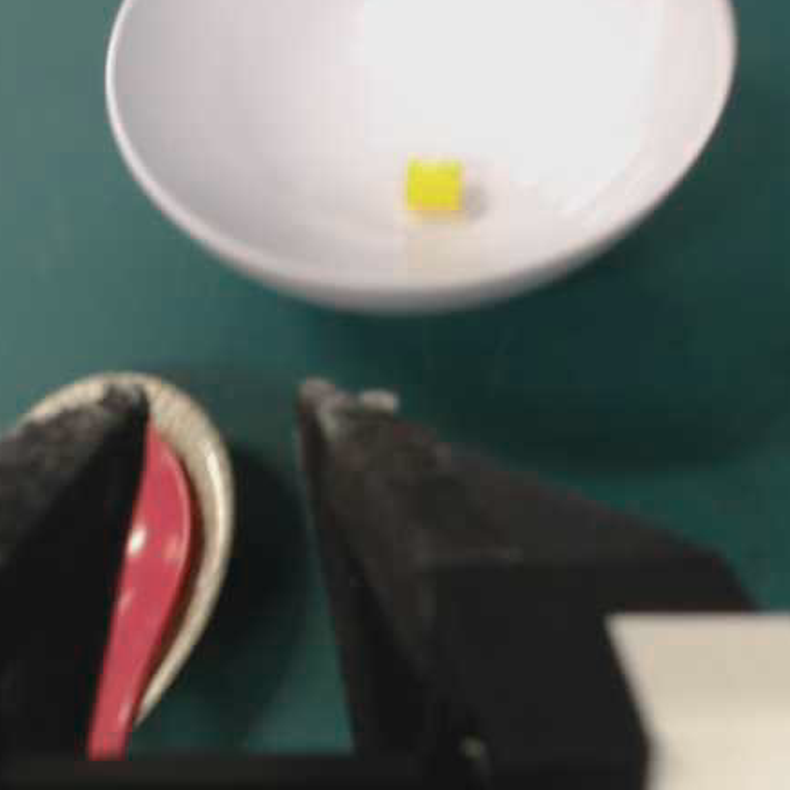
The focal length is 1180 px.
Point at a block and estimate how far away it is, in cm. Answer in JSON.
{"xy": [433, 183], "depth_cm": 32.8}
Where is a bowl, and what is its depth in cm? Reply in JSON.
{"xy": [214, 191], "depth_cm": 32.4}
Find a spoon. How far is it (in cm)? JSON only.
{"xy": [144, 593], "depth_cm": 28.2}
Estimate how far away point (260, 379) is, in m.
0.335
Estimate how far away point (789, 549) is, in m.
0.288
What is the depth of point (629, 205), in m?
0.279
